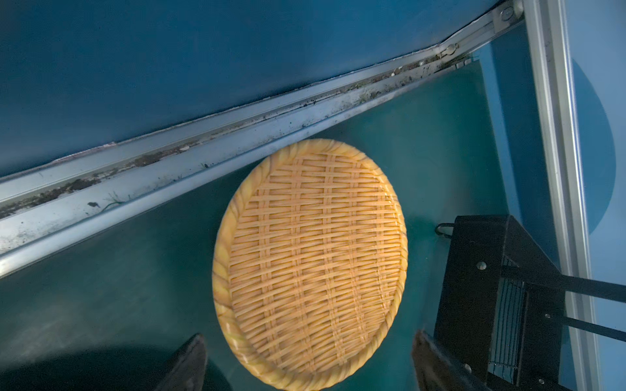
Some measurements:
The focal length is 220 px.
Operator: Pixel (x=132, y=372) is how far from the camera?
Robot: 124 mm.
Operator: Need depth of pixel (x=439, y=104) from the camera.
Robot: 287 mm.
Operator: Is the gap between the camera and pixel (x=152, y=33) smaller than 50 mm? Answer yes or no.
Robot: No.
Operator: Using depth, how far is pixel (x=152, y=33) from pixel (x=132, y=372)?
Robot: 162 mm.
